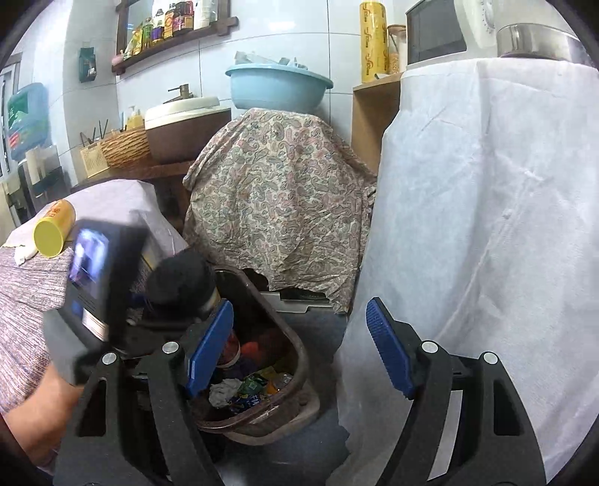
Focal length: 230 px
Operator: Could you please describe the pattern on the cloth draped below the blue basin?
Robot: It has a dense paisley-like pattern in muted tones.
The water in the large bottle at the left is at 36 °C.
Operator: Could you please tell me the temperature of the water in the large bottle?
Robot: The water in the large bottle is at 36 °C.
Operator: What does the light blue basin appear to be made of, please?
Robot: It appears to be made of plastic.
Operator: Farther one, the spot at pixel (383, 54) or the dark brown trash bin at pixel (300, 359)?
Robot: It's the spot at pixel (383, 54).
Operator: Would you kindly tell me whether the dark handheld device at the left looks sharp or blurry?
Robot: Rather blurry
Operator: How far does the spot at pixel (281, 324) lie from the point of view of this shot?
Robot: Roughly 33.6 centimetres.
